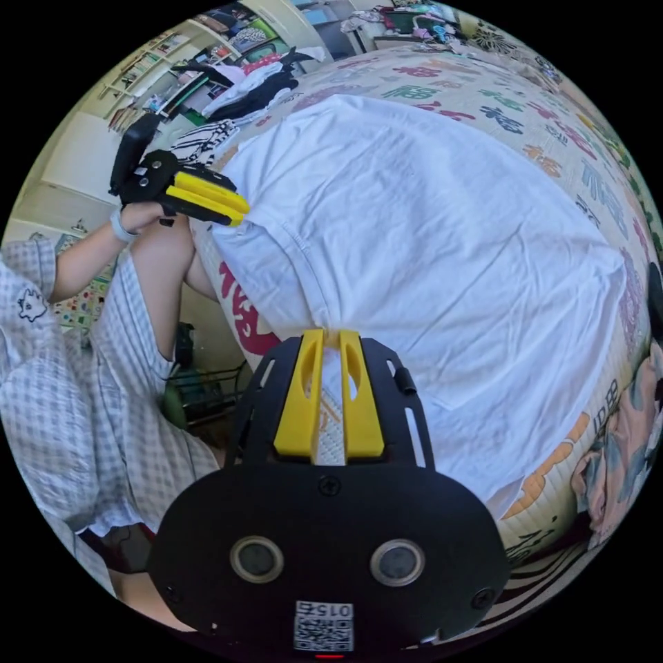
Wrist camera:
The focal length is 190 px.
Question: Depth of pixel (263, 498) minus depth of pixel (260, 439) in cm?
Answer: approx. -2.1 cm

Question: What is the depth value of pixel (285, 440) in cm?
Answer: approx. 6.2 cm

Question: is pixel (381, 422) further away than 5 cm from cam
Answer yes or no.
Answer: yes

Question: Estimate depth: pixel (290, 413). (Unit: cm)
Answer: approx. 7.1 cm

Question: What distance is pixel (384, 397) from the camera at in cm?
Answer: approx. 7.7 cm

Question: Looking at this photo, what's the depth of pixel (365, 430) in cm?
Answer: approx. 6.5 cm

